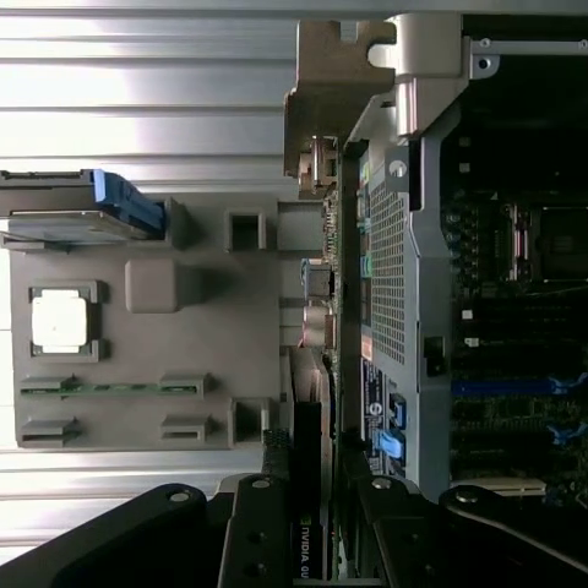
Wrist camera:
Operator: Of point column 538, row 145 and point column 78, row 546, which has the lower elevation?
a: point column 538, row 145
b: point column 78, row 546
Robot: a
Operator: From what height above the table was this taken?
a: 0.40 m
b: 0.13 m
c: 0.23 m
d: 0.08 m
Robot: a
